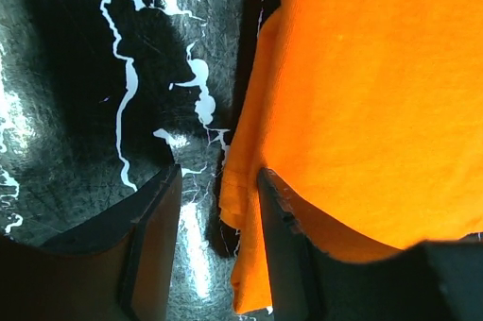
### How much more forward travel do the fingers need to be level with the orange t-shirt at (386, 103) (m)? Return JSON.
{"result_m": 0.019}

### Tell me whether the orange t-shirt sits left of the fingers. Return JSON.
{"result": false}

